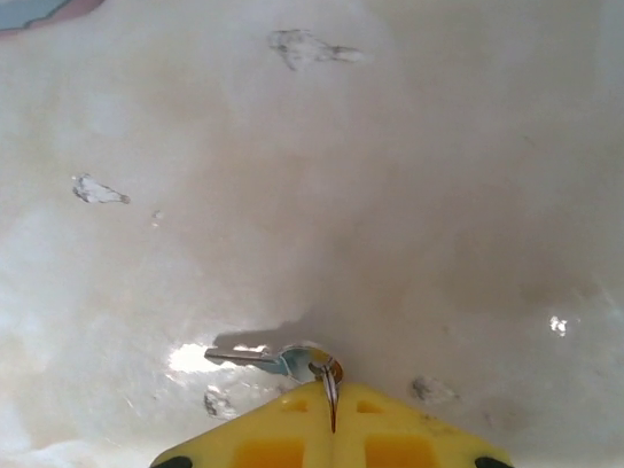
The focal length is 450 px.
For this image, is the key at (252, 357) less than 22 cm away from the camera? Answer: Yep.
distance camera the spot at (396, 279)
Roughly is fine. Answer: 9 cm.
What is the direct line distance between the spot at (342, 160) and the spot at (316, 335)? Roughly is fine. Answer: 4 cm.
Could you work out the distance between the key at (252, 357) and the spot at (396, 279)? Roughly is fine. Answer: 4 cm.
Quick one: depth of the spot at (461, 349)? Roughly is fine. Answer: 9 cm.
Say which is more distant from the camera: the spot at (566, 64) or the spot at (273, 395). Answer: The spot at (273, 395).
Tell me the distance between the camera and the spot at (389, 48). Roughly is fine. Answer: 8 cm.
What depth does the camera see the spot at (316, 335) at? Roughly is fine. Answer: 9 cm.
